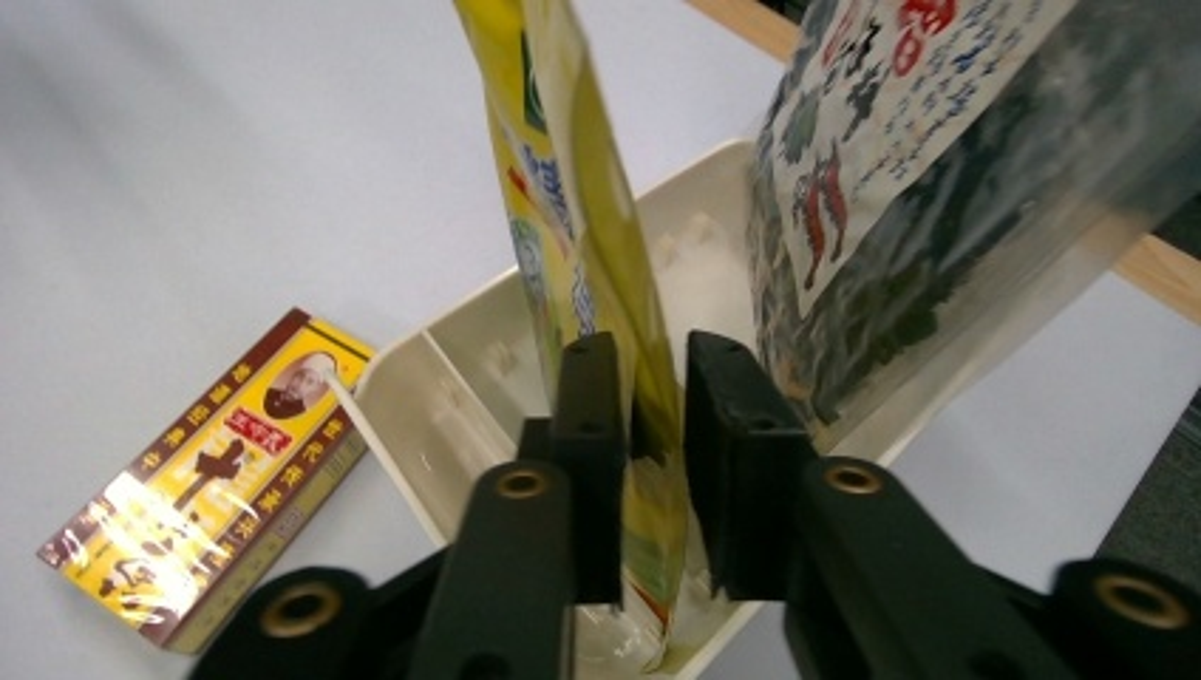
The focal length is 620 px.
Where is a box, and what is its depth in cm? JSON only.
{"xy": [177, 536], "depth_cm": 21.0}
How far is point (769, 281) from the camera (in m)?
0.225
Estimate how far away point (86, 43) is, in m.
0.381
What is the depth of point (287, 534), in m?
0.228
